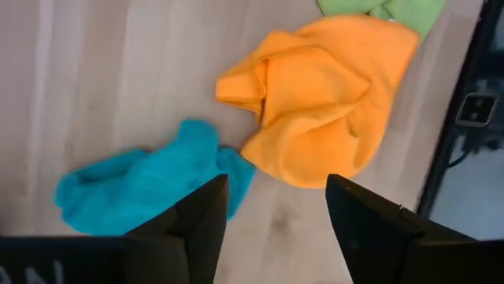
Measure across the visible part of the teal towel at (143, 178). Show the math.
Physical span ~ 23.8 cm
Edge pixels: (56, 191), (250, 163)
Span in pixels = sqrt((250 - 56)**2 + (191 - 163)**2) = 196 px
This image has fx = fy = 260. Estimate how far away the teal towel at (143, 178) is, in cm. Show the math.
Depth = focal length * physical span / span in pixels = 260 * 23.8 / 196 = 31.6 cm
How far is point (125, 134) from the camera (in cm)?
33.0
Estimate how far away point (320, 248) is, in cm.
40.1
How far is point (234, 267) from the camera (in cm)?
38.7
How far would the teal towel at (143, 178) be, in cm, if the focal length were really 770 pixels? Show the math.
Depth = focal length * physical span / span in pixels = 770 * 23.8 / 196 = 93.5 cm
